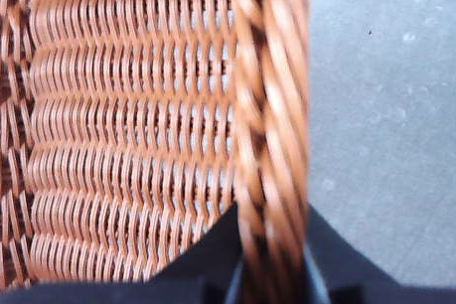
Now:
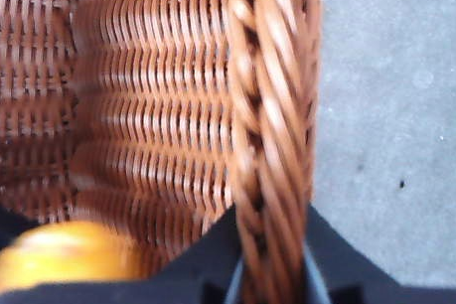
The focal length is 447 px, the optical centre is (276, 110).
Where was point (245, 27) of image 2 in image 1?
moved
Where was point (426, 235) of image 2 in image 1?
hidden
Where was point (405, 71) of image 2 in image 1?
hidden
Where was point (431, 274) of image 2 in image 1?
hidden
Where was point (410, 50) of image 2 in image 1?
hidden
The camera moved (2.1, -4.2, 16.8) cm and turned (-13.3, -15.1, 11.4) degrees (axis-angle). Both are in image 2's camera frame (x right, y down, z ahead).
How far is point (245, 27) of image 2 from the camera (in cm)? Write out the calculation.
Same point in image 1: it moved, so can't triangulate
Depth ≈ 9.7 cm
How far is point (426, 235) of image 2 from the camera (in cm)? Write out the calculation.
Same point in image 1: hidden, so can't triangulate
Depth ≈ 23.8 cm
